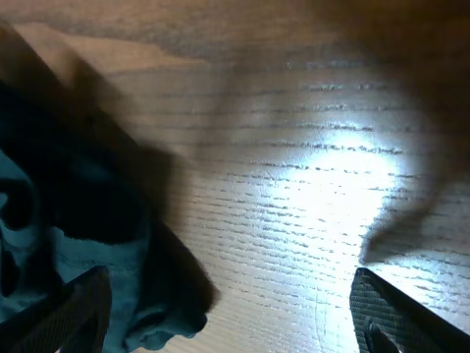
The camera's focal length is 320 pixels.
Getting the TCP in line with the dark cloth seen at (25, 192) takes 3 in to the left and 1 in up.
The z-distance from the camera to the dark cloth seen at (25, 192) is 5 in.
